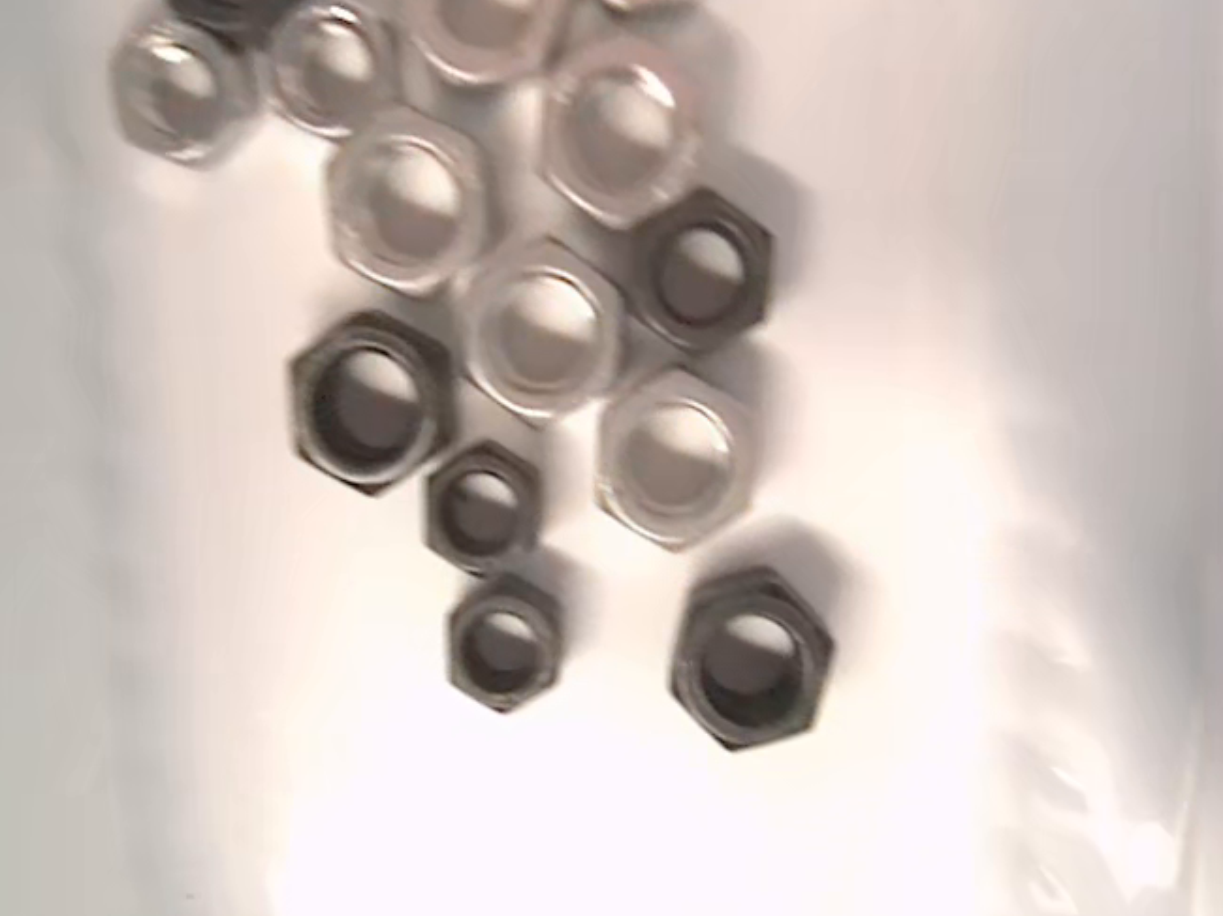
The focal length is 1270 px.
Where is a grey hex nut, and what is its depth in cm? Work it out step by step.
Location: (367, 380)
Endpoints: (292, 403), (454, 403)
Apparent size = 454 - 292 = 162 px
True size ≈ 2.5 cm
Distance = focal length × true size / apparent size = 1270 × 2.5 / 162 = 19.6 cm
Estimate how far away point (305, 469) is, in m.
0.20
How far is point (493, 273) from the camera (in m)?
0.19
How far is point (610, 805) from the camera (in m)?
0.21
